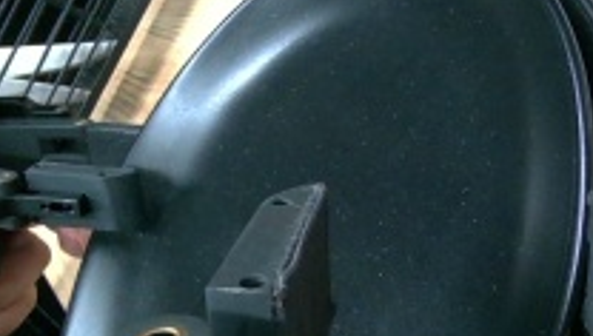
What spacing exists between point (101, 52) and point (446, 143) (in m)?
0.335

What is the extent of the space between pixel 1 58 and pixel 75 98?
1.89 inches

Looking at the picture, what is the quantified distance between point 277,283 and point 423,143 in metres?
0.113

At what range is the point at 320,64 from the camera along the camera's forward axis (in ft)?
0.754

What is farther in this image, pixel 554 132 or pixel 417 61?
pixel 417 61

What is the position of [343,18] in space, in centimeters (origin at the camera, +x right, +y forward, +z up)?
(1.8, 22.5, 5.3)

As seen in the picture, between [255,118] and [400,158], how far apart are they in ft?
0.267

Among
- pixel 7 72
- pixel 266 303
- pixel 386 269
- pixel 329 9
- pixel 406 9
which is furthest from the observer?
pixel 7 72

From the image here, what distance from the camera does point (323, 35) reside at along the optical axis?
232mm

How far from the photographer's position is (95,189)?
0.798 ft

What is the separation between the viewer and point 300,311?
0.270ft

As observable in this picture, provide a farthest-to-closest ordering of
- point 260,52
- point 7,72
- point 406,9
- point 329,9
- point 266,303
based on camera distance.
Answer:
point 7,72 > point 260,52 > point 329,9 > point 406,9 > point 266,303

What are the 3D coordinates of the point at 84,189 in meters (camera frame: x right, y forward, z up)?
(-0.076, 0.245, -0.009)

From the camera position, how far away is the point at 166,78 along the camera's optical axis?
42.9 centimetres

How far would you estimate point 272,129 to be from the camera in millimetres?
241

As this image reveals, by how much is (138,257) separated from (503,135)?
16.7 centimetres

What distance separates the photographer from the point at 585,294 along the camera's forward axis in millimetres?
92

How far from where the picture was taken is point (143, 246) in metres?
0.263

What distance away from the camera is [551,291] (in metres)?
0.100

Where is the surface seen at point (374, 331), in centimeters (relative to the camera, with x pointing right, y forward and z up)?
(2.2, 16.6, -4.5)

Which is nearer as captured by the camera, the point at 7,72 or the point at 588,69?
the point at 588,69

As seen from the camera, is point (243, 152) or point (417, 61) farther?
point (243, 152)

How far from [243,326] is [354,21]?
0.539ft
